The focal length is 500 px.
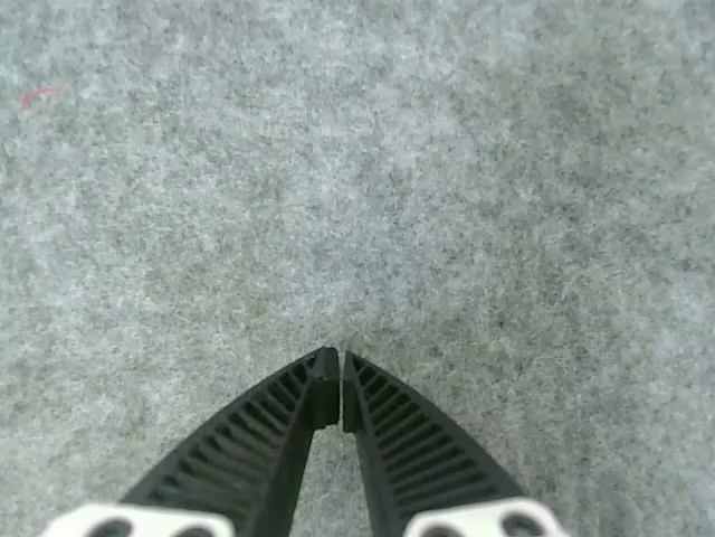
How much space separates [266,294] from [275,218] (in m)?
0.02

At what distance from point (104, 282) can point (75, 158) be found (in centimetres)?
3.7

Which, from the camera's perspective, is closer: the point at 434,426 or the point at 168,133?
the point at 434,426

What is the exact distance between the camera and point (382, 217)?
149 millimetres

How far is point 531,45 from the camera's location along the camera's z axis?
155 millimetres

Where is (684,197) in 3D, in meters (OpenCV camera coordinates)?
(0.095, -0.021, 0.152)

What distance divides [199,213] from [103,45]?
0.192 ft

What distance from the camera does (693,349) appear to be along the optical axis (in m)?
0.15

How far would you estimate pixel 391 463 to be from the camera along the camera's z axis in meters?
0.09

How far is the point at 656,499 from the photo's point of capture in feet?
0.47

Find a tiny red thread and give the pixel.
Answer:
(27, 96)

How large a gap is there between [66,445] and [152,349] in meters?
0.03

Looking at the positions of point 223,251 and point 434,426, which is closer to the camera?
point 434,426

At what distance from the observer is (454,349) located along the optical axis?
0.15 m

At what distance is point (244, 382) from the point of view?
0.470 ft

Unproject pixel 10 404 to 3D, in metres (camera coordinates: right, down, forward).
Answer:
(-0.099, 0.037, 0.139)

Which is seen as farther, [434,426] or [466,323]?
[466,323]

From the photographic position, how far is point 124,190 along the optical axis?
146mm
